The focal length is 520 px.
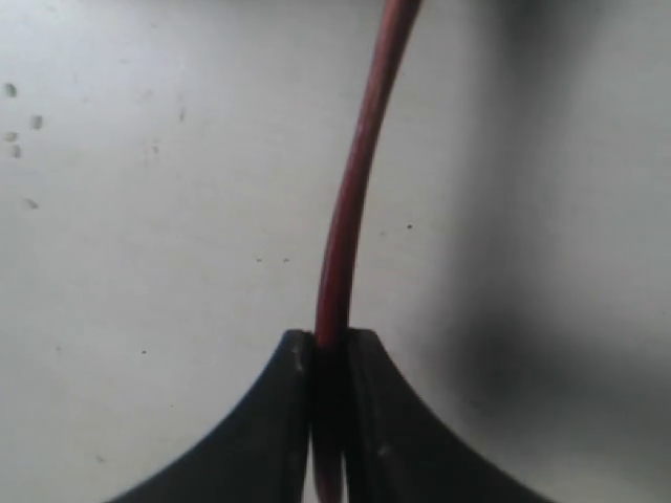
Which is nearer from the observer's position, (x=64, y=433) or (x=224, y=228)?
(x=224, y=228)

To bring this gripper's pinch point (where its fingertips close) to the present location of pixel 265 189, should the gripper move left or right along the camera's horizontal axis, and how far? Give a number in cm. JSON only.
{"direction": "left", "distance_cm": 1.9}

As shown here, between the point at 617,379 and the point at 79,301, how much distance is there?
0.554 ft

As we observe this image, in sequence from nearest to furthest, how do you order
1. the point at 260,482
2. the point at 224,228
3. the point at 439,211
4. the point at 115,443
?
the point at 260,482, the point at 439,211, the point at 224,228, the point at 115,443

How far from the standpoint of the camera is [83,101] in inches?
6.23

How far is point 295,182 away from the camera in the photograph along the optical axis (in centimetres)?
14.4

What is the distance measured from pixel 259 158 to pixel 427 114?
0.05 meters

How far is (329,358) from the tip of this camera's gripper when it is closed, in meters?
0.02

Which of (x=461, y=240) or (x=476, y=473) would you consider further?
(x=461, y=240)

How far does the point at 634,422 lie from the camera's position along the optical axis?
0.13 m

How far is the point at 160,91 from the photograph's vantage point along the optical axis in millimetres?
149

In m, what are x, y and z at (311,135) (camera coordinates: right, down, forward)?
(-0.006, -0.025, 0.138)

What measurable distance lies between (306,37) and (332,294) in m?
0.07

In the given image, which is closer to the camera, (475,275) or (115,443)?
(475,275)

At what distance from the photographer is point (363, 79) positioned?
0.13 m

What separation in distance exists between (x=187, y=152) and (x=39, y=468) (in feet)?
0.52

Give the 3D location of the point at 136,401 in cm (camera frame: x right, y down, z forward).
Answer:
(-7.1, 6.2, 18.8)

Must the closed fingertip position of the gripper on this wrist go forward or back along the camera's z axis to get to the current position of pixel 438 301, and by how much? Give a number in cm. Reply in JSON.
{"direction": "forward", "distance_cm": 2.0}

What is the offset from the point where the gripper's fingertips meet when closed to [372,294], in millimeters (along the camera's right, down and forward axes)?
(11, -13, 26)

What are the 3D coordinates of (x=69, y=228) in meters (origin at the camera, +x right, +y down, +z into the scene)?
(-0.088, 0.000, 0.174)

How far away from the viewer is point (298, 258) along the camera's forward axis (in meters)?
0.15

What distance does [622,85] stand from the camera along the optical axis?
113 millimetres

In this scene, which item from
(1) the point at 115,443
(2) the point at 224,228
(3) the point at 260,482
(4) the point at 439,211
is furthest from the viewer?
(1) the point at 115,443

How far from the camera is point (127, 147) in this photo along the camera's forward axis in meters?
0.16

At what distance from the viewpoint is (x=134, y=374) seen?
7.25 inches

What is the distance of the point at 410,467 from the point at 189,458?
29 millimetres
